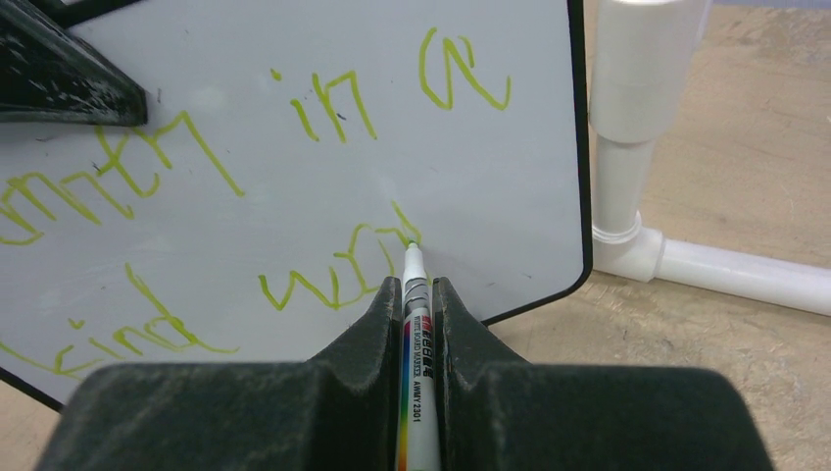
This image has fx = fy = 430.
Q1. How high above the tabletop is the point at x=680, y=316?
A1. Approximately 0.0 in

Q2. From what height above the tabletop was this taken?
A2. Approximately 10.4 in

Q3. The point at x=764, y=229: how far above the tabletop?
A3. Approximately 0.0 in

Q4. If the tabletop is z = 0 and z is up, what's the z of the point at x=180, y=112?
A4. Approximately 7.2 in

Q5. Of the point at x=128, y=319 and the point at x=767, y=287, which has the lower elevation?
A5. The point at x=767, y=287

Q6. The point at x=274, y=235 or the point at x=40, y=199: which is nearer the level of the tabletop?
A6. The point at x=274, y=235

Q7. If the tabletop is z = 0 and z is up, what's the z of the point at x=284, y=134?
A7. Approximately 6.5 in

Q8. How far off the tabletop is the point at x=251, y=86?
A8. Approximately 7.3 in

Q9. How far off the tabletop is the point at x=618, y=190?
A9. Approximately 3.4 in

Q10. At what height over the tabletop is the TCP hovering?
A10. Approximately 5.1 in

